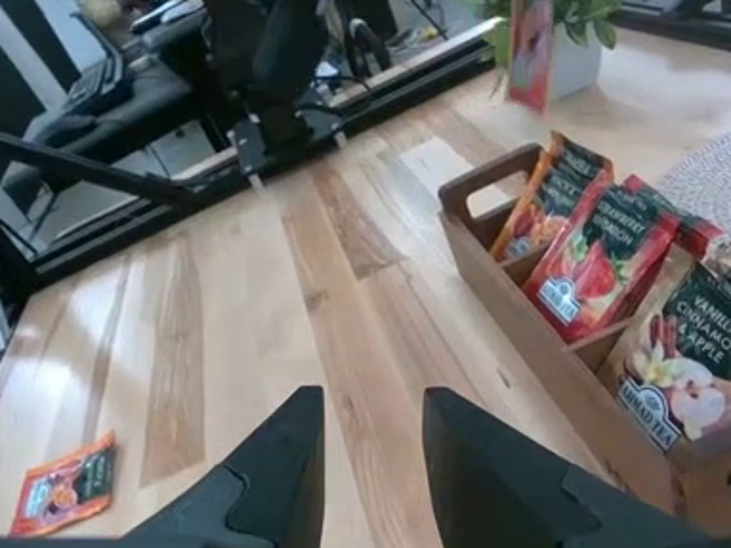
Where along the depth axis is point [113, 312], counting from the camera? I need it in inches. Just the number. 23.1
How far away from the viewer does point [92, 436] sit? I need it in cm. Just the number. 43.3
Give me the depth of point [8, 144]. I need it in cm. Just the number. 63.3
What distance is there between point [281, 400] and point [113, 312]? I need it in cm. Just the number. 27.8
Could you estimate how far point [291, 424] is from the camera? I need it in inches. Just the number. 3.4
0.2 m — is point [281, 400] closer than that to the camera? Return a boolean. false
